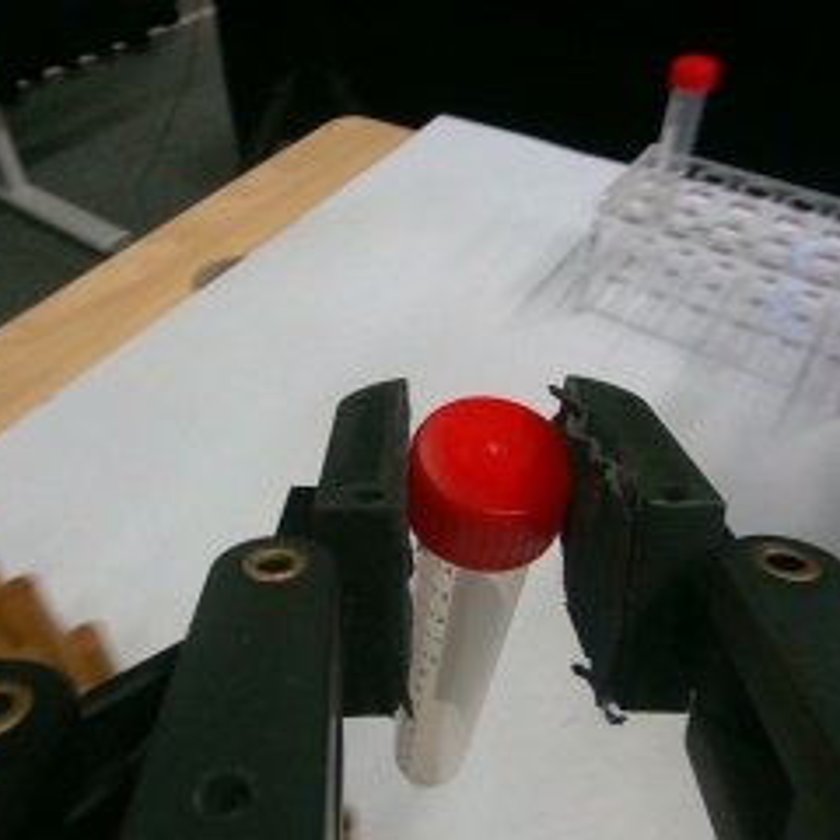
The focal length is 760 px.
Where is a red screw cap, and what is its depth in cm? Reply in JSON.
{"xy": [488, 463], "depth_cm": 8.6}
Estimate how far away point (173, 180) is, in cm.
179.1
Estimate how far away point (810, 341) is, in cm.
38.2
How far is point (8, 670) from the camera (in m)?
0.06
